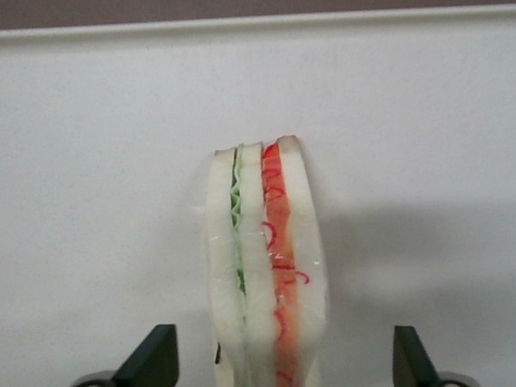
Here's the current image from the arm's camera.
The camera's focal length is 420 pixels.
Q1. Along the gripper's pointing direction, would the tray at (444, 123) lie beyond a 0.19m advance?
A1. no

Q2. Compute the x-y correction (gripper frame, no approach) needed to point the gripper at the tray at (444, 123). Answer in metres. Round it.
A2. 0.08m right and 0.08m up.

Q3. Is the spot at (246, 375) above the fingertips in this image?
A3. No.

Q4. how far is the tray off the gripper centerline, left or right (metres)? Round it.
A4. 0.08m right.

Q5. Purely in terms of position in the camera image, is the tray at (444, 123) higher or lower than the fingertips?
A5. Higher.

